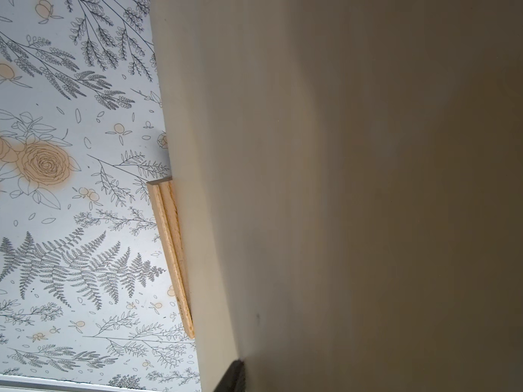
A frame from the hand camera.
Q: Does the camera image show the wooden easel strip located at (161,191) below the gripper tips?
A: No.
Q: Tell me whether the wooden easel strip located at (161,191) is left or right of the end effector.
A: Left.
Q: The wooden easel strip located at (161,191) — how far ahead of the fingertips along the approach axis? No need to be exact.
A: 18 centimetres.
